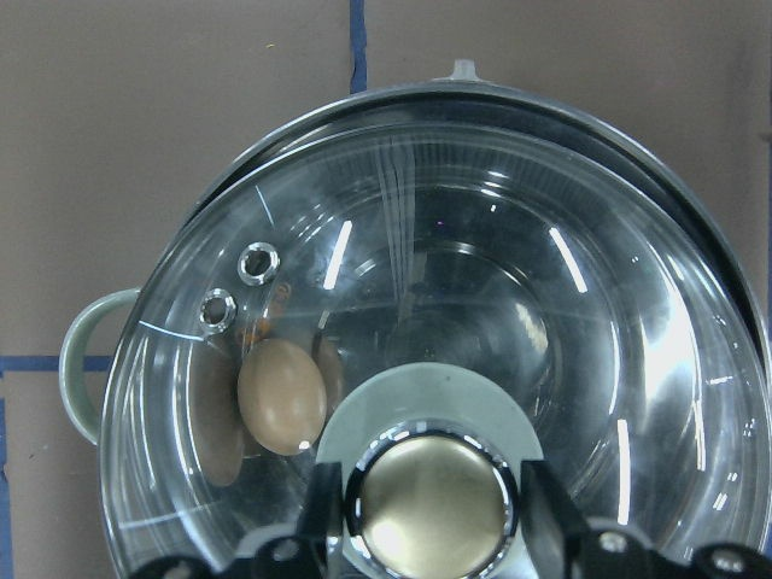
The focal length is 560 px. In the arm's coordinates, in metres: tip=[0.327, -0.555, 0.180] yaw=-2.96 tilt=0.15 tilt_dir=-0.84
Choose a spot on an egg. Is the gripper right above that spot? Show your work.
Egg: pixel (282, 397)
Going straight down, the gripper lands at: (429, 491)
Error right in the picture ~ -0.066 m
Error up in the picture ~ 0.013 m
Picture right, in the arm's axes = (cos(yaw), sin(yaw)) = (cos(-2.96), sin(-2.96)) = (-0.984, -0.181)
Picture up, in the arm's axes = (-sin(yaw), cos(yaw)) = (0.181, -0.984)
Move = error right * picture right + error up * picture up = -0.066 * (-0.984, -0.181) + 0.013 * (0.181, -0.984) = (0.067, -0.001) m
Target = tip + move = (0.327, -0.555) + (0.067, -0.001) = (0.394, -0.556) m
Length of the move = sqrt(0.067**2 + (-0.001)**2) = 0.067 m
Lined up (within 0.02 m)? 0.067 >= 0.02, so no
